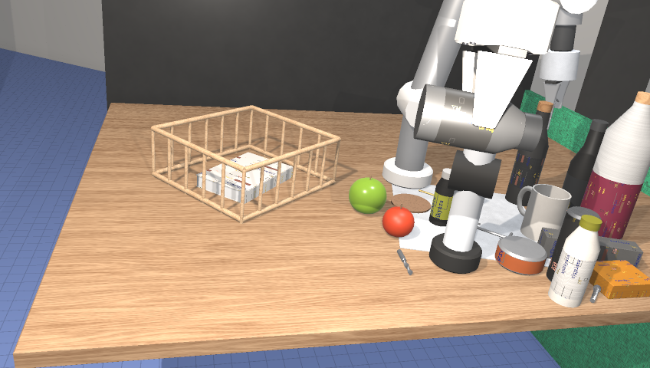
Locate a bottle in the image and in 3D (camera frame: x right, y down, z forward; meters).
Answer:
(620, 169), at (0.529, -0.027, 0.977)

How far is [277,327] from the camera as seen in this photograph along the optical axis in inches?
29.66

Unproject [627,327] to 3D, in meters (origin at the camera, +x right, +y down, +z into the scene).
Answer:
(0.797, 0.379, 1.438)

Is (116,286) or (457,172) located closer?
(116,286)

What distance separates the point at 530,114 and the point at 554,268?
58.6 cm

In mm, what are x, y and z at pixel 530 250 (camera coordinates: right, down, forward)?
(363, 117, 964)

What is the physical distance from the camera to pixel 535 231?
106.9cm

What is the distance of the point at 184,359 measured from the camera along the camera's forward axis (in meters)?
1.538

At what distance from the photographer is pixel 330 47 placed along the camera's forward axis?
1.651m

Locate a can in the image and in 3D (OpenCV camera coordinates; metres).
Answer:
[520,255], at (0.338, 0.124, 0.942)

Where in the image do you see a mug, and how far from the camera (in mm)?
[543,208], 1048 mm

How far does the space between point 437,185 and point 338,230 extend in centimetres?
21.6

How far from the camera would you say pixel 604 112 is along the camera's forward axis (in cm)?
250.5

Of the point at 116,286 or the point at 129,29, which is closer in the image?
the point at 116,286

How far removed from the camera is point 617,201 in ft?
3.273

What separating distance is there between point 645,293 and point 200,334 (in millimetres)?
740

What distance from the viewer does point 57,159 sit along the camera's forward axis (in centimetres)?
266.2

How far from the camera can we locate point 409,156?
4.043ft

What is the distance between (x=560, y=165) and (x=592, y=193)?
51.0 centimetres

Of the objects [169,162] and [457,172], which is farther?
[169,162]
